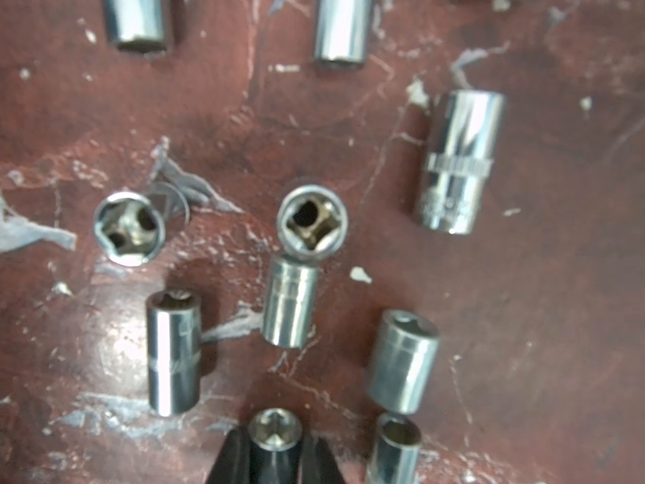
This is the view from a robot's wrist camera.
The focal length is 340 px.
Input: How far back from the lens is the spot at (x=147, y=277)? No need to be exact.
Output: 81 millimetres
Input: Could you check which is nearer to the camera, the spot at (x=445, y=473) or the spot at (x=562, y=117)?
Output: the spot at (x=562, y=117)
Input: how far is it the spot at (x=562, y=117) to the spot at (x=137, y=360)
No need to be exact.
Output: 117 millimetres
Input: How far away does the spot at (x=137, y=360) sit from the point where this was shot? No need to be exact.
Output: 86 millimetres
